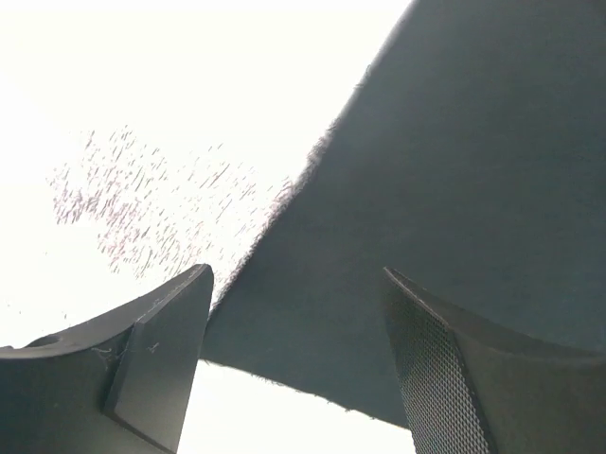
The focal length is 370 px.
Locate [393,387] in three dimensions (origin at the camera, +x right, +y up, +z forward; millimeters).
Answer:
(65, -105, 247)

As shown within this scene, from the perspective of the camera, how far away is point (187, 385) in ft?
0.39

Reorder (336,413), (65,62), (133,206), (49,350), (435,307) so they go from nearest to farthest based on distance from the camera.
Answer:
(49,350)
(435,307)
(65,62)
(133,206)
(336,413)

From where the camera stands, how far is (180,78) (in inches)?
6.20

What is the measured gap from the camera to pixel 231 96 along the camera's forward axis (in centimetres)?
16.4

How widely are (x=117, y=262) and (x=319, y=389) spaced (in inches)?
5.70

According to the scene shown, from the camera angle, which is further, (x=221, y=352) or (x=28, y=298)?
(x=221, y=352)

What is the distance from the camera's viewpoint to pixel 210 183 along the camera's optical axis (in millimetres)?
176

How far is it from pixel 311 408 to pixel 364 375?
4.0 cm

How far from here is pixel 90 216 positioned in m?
0.17

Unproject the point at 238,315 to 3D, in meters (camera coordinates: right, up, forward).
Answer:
(-0.032, -0.047, 0.204)

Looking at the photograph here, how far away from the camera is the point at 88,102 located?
153 mm

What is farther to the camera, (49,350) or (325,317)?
(325,317)

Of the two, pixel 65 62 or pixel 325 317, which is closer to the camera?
pixel 65 62

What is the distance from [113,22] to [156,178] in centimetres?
6.4

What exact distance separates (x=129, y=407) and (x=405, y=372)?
78 millimetres

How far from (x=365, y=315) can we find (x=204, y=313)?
11.4 cm

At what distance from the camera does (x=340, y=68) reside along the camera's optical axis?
0.558 feet

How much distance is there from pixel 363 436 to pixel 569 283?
0.17 meters

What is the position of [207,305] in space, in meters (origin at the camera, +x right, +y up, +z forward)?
(-0.033, -0.028, 0.140)

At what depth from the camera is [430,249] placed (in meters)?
0.20

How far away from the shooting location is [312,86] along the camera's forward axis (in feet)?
0.56

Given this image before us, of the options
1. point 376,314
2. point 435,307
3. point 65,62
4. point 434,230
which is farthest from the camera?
point 376,314
